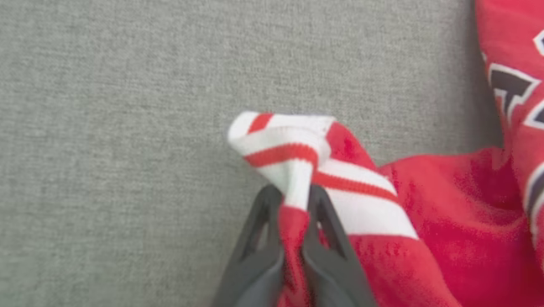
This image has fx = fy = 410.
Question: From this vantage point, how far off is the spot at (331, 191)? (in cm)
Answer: 10.9 cm

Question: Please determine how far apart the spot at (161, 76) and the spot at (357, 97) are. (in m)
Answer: 0.074 m

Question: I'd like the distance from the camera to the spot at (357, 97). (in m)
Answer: 0.163 m

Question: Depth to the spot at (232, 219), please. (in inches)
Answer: 5.4 in

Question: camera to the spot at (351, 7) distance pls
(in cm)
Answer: 18.1 cm

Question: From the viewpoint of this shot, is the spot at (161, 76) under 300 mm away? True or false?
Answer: true

